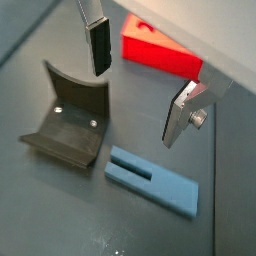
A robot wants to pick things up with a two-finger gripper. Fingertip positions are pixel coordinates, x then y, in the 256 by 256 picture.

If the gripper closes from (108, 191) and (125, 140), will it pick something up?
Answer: No

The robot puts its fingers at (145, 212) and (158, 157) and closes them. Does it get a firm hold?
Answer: Yes

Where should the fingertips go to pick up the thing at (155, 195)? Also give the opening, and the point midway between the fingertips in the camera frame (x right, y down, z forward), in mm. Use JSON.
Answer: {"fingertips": [[145, 206], [154, 160]], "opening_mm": 63, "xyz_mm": [42, 68, 262]}

